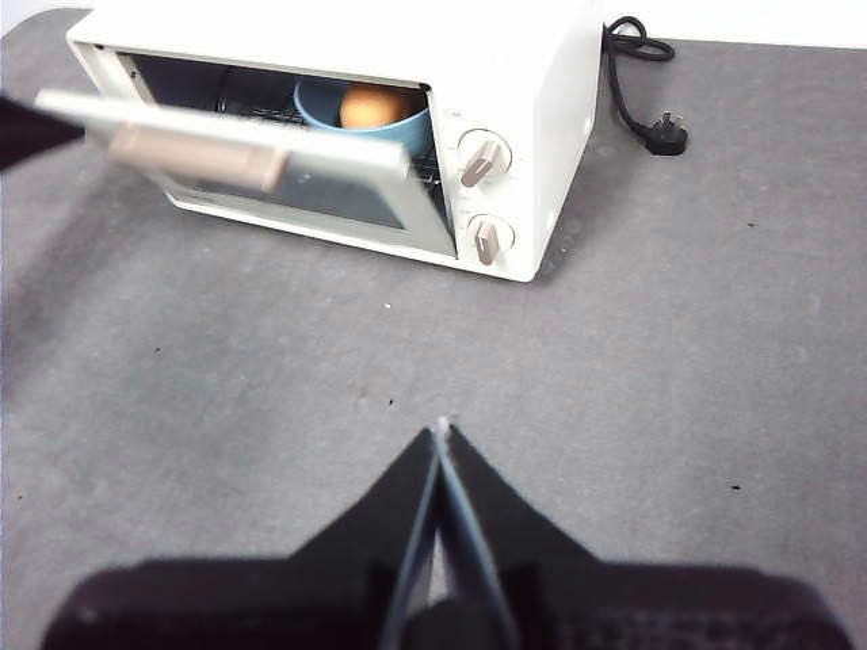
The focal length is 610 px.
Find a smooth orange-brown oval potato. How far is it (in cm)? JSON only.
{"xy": [371, 104], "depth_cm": 43.5}
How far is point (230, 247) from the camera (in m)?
0.590
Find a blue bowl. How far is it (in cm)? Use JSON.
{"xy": [317, 98], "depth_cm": 46.8}
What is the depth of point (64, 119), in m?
0.419
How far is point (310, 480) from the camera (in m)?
0.443
